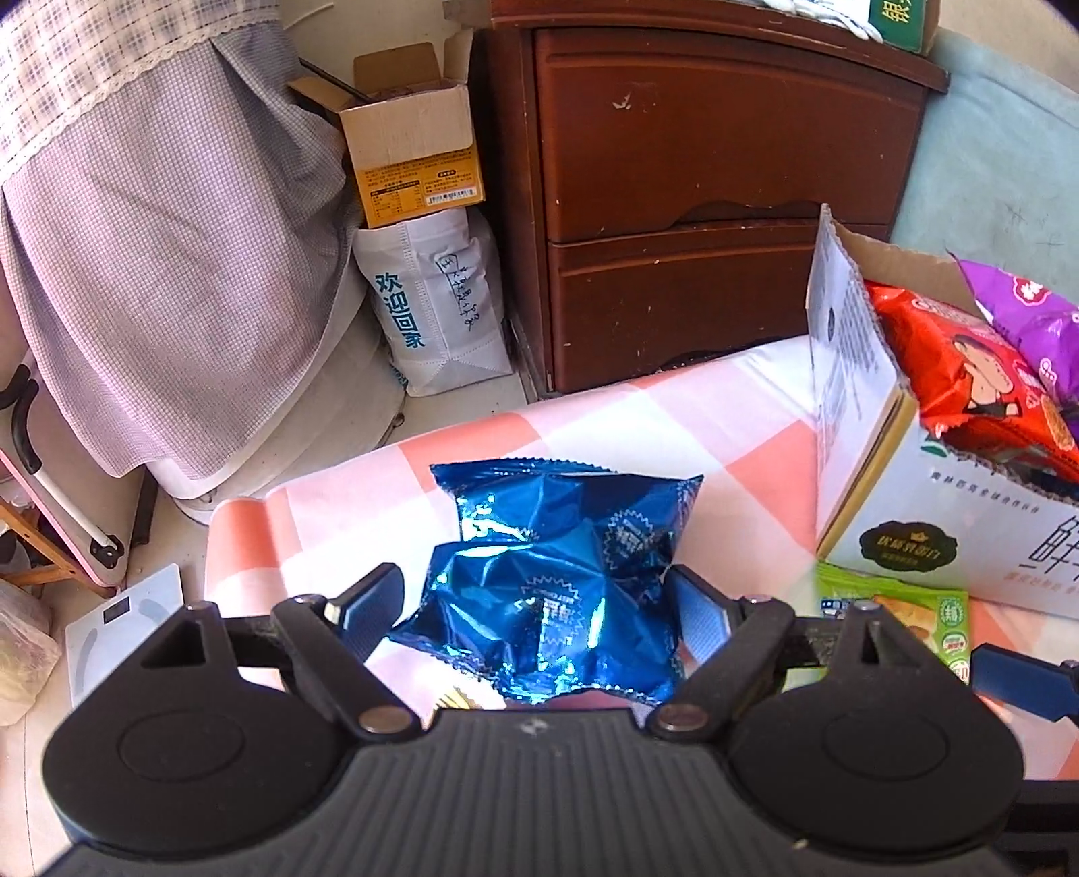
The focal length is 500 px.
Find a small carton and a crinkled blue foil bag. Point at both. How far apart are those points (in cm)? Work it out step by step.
Small carton: at (419, 156), depth ~ 40.1 cm
Crinkled blue foil bag: at (547, 581), depth ~ 12.0 cm
Difference in the image plane ~ 32.6 cm
Depth difference = 40.1 - 12.0 = 28.1 cm
Distance = sqrt(difference in the image plane**2 + depth difference**2) = sqrt(32.6**2 + 28.1**2) = 43.0 cm
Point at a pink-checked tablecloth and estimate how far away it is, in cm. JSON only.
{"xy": [607, 426], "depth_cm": 21.6}
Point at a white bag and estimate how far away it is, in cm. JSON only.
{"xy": [432, 311], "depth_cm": 55.6}
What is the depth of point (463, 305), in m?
0.566
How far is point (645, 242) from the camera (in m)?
0.413
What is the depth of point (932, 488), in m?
0.118
